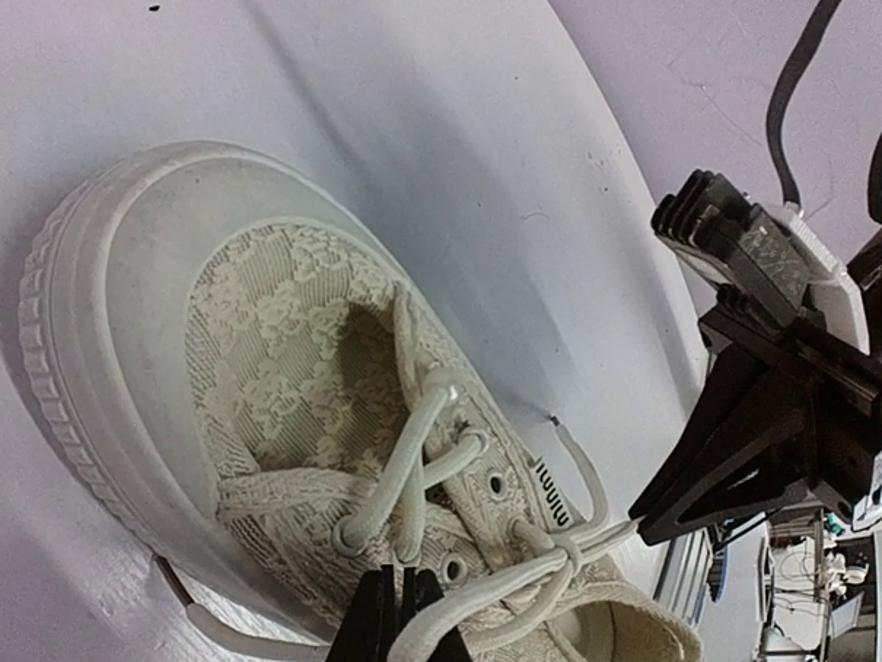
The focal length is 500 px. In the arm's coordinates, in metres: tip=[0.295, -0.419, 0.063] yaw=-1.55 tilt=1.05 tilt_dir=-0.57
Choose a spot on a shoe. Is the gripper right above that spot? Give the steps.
Shoe: pixel (248, 379)
Going straight down, the gripper lands at: (404, 584)
Gap right in the image ≈ -0.029 m
Gap up in the image ≈ 0.043 m
Image right, in the arm's axes = (cos(yaw), sin(yaw)) = (cos(-1.55), sin(-1.55)) = (0.021, -1.000)
Image up, in the arm's axes = (-sin(yaw), cos(yaw)) = (1.000, 0.021)
Move = gap right × image right + gap up × image up = -0.029 × (0.021, -1.000) + 0.043 × (1.000, 0.021) = (0.042, 0.030) m
Target = tip + move = (0.295, -0.419) + (0.042, 0.030) = (0.337, -0.389) m
Length of the move = √(0.042² + 0.030²) = 0.052 m
Lined up (within 0.02 m)? 0.052 ≥ 0.02, so no
